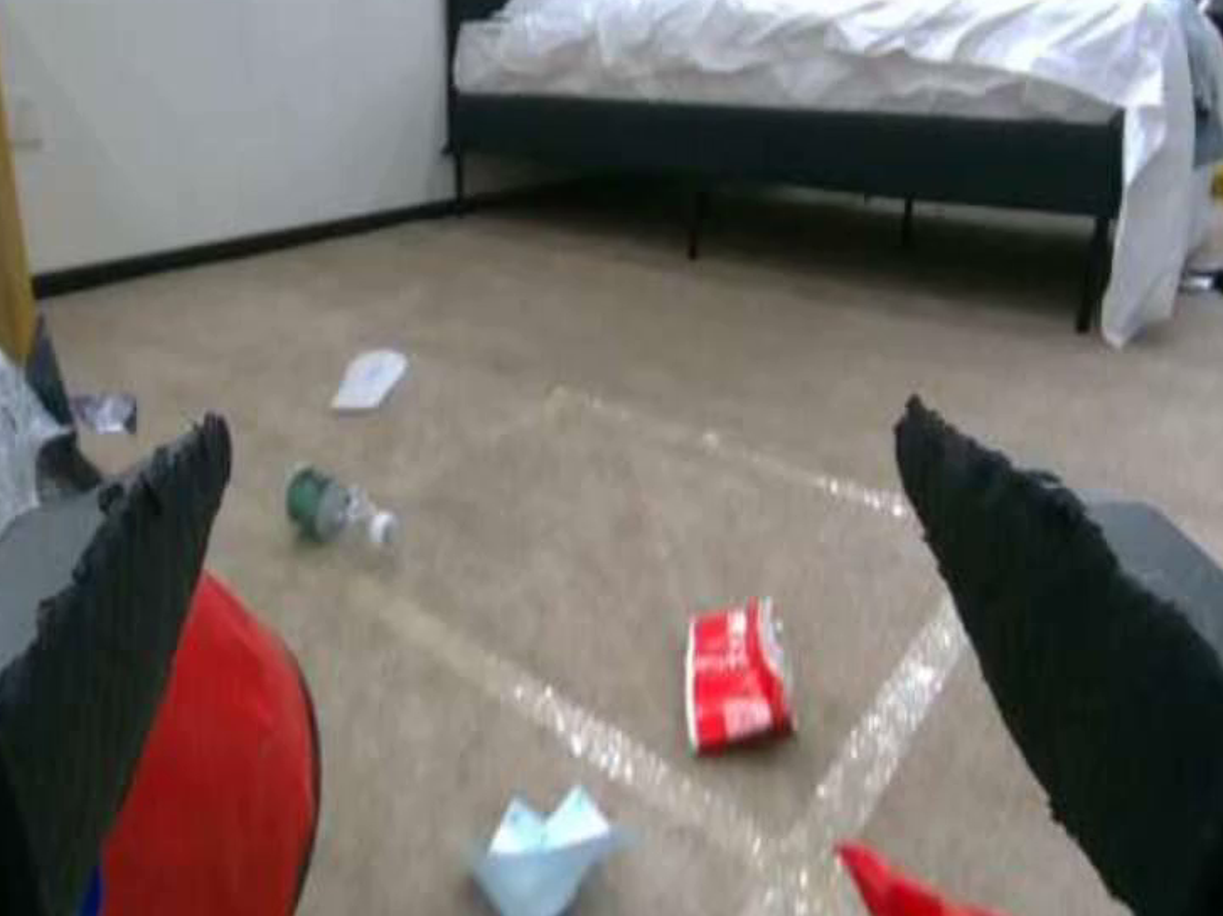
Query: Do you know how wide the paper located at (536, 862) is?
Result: Width-wise, the paper located at (536, 862) comes in at 10.0 centimeters.
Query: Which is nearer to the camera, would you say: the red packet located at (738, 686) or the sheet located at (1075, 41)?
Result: In the comparison between the red packet located at (738, 686) and the sheet located at (1075, 41), the closer to the camera is the red packet.
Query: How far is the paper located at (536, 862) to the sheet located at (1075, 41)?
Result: distance from the paper located at (536, 862) to the sheet located at (1075, 41) is roughly 177.0 centimeters
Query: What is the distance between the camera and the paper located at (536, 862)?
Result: From the lens, the paper located at (536, 862) is about 54.4 centimeters away.
